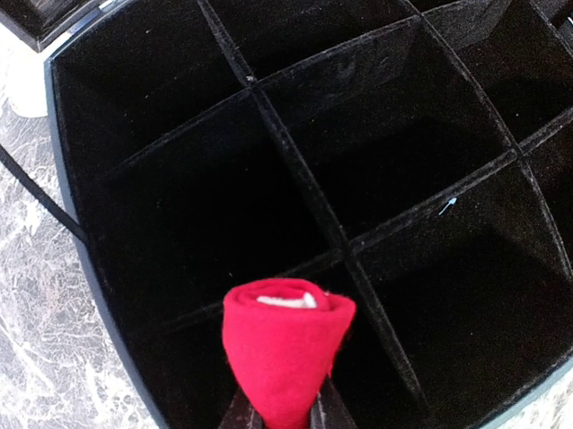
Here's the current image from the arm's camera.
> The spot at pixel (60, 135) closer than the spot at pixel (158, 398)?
no
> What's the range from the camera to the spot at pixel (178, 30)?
14.2 centimetres
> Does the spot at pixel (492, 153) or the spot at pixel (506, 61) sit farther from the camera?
the spot at pixel (506, 61)
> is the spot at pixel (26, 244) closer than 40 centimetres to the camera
yes
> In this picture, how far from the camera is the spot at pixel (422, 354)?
14.4 centimetres
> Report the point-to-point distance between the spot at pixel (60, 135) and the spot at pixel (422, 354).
20.7 centimetres
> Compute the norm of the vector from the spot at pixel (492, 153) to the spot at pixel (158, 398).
16.0 centimetres
